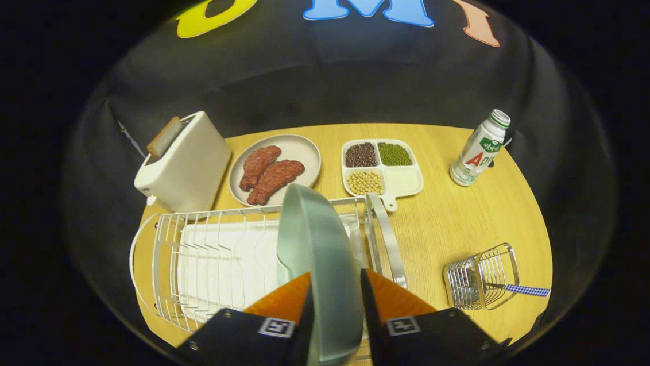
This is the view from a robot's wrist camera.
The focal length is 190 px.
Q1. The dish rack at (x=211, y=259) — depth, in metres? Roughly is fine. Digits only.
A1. 0.26

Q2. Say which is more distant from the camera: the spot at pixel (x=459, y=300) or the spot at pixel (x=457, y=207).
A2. spot at pixel (x=457, y=207)

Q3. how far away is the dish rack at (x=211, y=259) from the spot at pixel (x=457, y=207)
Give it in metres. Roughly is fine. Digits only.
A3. 0.47

